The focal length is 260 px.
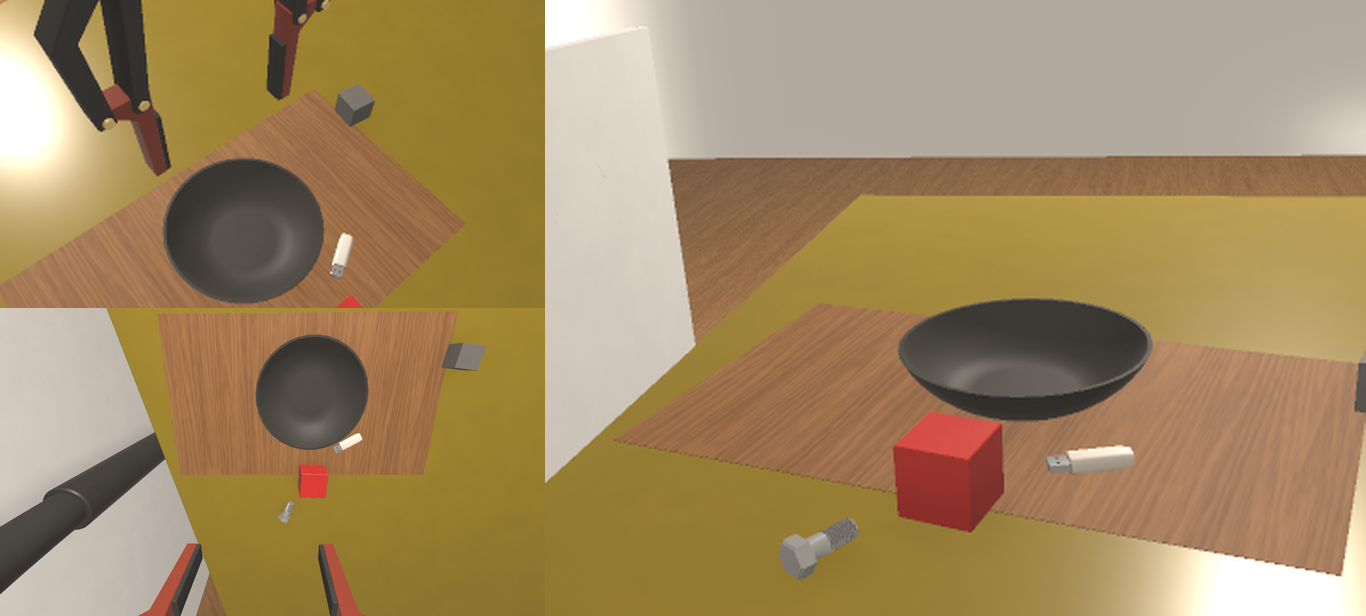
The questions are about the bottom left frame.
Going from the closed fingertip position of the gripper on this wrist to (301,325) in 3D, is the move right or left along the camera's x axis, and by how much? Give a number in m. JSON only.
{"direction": "right", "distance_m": 0.050}

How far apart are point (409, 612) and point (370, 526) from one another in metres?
0.258

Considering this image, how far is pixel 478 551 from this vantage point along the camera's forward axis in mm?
524

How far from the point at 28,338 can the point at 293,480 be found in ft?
1.943

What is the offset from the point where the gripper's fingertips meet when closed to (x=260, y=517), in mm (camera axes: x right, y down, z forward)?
(-17, 56, 352)

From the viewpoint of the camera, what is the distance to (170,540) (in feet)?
2.876

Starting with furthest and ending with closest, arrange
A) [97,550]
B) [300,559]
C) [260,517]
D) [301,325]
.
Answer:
[97,550] > [300,559] > [260,517] > [301,325]

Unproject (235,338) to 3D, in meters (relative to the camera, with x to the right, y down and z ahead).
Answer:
(-0.055, -0.188, 0.391)

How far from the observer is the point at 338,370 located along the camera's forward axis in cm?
39.5

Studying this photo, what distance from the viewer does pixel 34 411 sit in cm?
49.5

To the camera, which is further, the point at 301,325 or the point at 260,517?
the point at 260,517

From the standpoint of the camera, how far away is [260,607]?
1.919 ft

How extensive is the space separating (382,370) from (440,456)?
0.186m

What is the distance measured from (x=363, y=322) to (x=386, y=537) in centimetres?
39.3

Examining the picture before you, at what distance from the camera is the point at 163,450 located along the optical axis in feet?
1.496

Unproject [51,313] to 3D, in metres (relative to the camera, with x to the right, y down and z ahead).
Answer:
(-0.495, -0.332, 0.581)

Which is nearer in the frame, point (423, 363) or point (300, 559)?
point (423, 363)

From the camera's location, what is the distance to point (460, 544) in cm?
51.9

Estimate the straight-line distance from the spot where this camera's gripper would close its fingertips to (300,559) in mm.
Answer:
419

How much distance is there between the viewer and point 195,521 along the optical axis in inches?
19.95

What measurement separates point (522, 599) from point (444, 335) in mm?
598

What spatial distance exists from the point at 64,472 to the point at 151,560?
35.5 centimetres

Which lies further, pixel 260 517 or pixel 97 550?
pixel 97 550

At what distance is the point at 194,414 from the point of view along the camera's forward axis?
0.432 meters

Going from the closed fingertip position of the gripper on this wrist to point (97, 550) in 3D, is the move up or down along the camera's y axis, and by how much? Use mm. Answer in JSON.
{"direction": "down", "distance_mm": 146}

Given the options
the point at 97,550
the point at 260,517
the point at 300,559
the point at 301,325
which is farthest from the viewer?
the point at 97,550

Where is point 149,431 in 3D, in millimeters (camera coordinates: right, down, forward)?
(-422, -107, 893)
